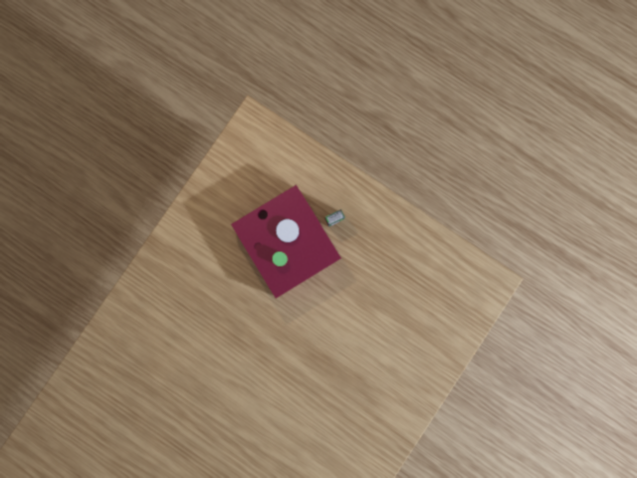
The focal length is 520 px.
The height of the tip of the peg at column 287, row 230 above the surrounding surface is 1.1 cm.
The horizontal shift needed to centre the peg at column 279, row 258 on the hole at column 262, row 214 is 10.2 cm.
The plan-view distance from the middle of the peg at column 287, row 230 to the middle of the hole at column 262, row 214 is 6.4 cm.
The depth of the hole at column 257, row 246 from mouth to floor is 0.5 cm.
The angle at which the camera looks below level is 86 degrees.
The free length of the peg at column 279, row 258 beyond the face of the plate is 1.8 cm.
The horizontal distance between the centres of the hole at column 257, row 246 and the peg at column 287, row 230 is 7.1 cm.
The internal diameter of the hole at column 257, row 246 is 1.6 cm.
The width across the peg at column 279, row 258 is 2.9 cm.
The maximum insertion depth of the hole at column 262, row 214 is 2.8 cm.
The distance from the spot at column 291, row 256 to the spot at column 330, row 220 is 11.4 cm.
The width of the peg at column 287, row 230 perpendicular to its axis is 4.6 cm.
